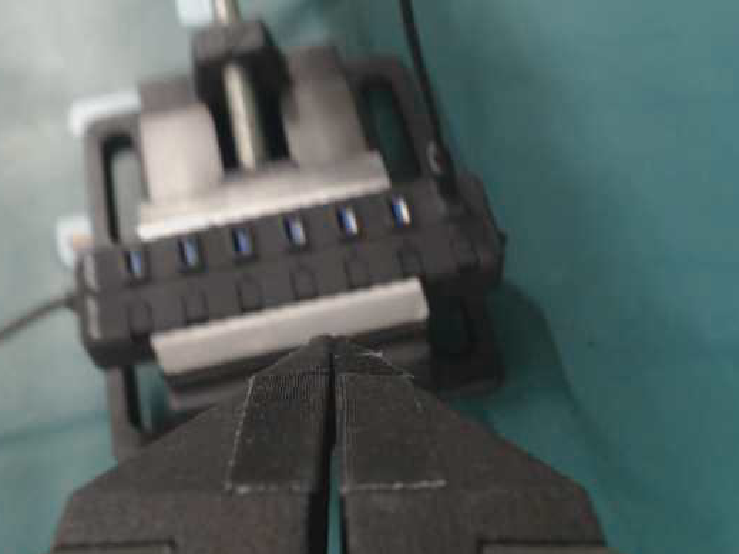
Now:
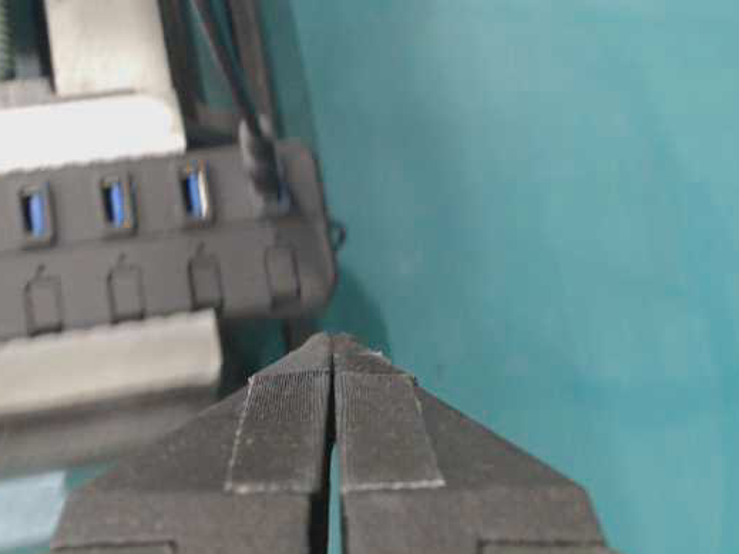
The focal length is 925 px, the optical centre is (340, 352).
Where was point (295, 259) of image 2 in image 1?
[471, 242]
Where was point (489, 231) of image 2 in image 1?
[616, 247]
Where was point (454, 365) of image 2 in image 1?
[604, 341]
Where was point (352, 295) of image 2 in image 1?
[516, 300]
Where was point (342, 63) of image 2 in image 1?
[488, 151]
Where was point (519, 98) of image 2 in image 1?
[625, 157]
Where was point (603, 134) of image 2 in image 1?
[696, 172]
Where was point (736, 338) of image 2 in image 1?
out of view
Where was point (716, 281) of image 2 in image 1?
out of view
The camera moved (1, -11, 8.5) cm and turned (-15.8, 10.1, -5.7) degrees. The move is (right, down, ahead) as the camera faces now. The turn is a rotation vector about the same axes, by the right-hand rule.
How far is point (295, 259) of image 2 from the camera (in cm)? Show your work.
Match in image 1: (471, 242)
Lens distortion: small
Corrected for the turn = (471, 242) rotated by (15.8, -10.1, 5.7) degrees = (334, -24)
Shift in y = -24 - 259 = -283 px
Pixels from centre = -24 - 352 = -376 px
Depth = (focal length * move down - pixels from centre * move ahead) / shift = (925 * (-11) - (-376) * 8.5) / (-283) = (-10175 - (-3196)) / (-283) = -6979 / (-283) = 24.7 cm
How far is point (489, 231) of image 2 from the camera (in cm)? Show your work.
Match in image 1: (616, 247)
Lens distortion: small
Corrected for the turn = (616, 247) rotated by (15.8, -10.1, 5.7) degrees = (480, 4)
Shift in y = 4 - 231 = -227 px
Pixels from centre = 4 - 352 = -348 px
Depth = (focal length * move down - pixels from centre * move ahead) / shift = (925 * (-11) - (-348) * 8.5) / (-227) = (-10175 - (-2958)) / (-227) = -7217 / (-227) = 31.8 cm
